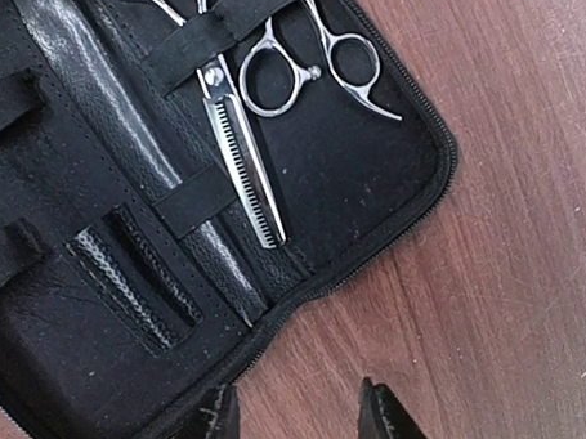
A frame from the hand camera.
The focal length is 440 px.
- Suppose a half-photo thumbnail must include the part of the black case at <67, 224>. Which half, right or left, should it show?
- Left.
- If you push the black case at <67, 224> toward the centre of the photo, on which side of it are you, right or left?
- Left.
